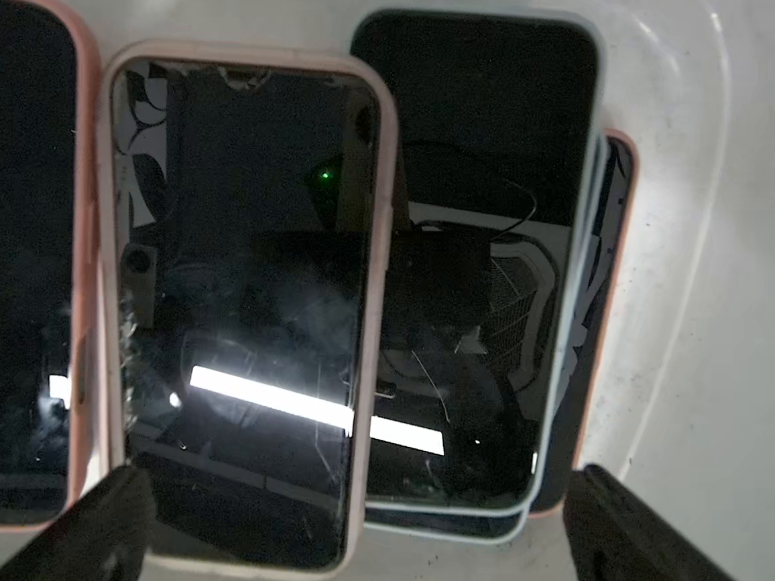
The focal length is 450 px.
- the pink-cased phone at [84, 305] left/right of gripper: left
- Gripper-view vertical move to the pink-cased phone at [84, 305]: up
